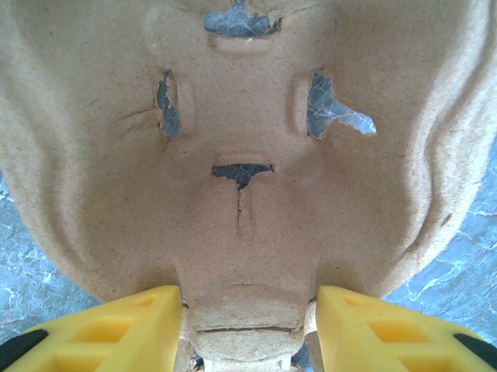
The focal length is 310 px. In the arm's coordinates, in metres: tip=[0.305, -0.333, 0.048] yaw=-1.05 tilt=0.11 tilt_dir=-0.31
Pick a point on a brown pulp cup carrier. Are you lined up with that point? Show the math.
Brown pulp cup carrier: at (123, 201)
Where the gripper would land: (248, 299)
Gap right in the image ≈ -0.034 m
Gap up in the image ≈ 0.032 m
Image right, in the arm's axes = (cos(yaw), sin(yaw)) = (cos(-1.05), sin(-1.05)) = (0.498, -0.867)
Image up, in the arm's axes = (-sin(yaw), cos(yaw)) = (0.867, 0.498)
Move = gap right × image right + gap up × image up = -0.034 × (0.498, -0.867) + 0.032 × (0.867, 0.498) = (0.011, 0.045) m
New position = tip + move = (0.305, -0.333) + (0.011, 0.045) = (0.316, -0.288) m
Length of the move = √(0.011² + 0.045²) = 0.046 m
Lined up (within 0.02 m)? 0.046 ≥ 0.02, so no
